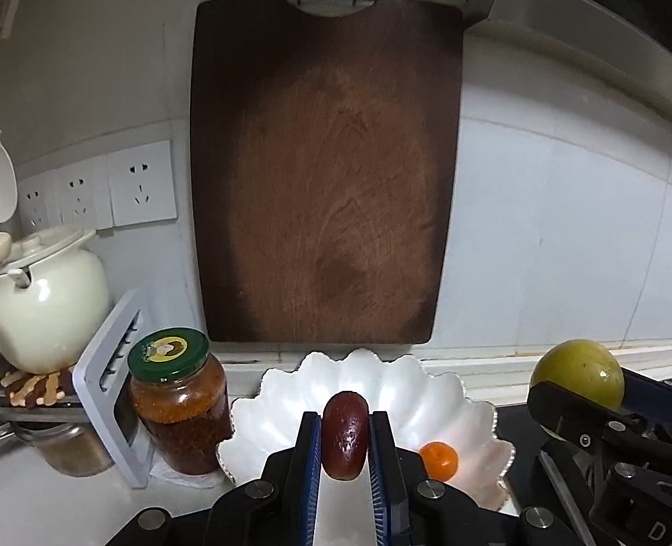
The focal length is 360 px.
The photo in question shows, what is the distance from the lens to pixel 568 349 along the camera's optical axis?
0.131 meters

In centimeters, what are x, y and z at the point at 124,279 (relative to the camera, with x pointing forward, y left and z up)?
(39.7, 26.9, 0.1)

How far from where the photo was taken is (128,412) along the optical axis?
0.307 meters

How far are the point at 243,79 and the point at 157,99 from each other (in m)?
0.105

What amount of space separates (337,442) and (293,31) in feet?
1.136

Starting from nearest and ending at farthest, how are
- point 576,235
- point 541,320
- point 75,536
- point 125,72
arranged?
point 75,536 < point 125,72 < point 576,235 < point 541,320

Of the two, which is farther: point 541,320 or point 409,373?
point 541,320

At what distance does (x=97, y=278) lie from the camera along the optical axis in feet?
1.047

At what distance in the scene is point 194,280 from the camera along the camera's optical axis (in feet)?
1.329

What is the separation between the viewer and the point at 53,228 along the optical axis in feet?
1.069

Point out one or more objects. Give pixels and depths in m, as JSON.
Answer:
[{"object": "white scalloped plate", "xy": [406, 395], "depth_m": 0.415}, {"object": "green-lidded jar", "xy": [180, 398], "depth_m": 0.285}, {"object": "small orange", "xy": [439, 460], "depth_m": 0.305}, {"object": "dark wooden cutting board", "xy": [328, 169], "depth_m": 0.340}, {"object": "cream pot", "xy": [47, 297], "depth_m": 0.254}, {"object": "dark red date", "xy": [345, 434], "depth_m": 0.107}]

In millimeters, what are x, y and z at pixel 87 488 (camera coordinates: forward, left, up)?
(278, 292, -232)

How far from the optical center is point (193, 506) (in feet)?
0.934

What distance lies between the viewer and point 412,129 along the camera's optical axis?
32.7cm

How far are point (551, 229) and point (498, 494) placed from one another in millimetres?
329

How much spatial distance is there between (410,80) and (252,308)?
0.967 ft

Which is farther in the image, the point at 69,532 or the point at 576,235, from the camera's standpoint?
the point at 576,235

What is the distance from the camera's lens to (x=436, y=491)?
6.7 centimetres
